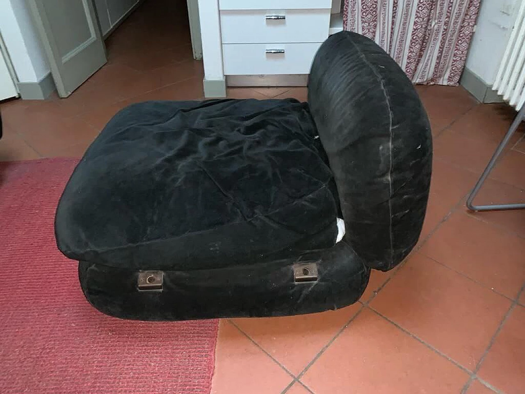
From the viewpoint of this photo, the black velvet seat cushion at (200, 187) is 1.47 metres away.
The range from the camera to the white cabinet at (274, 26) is 2.59 metres.
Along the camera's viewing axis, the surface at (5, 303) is 1.64 metres out.
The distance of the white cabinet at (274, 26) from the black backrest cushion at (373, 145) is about 1.40 metres.
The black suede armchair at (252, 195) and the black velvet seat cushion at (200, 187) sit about 0.13 metres from each other.
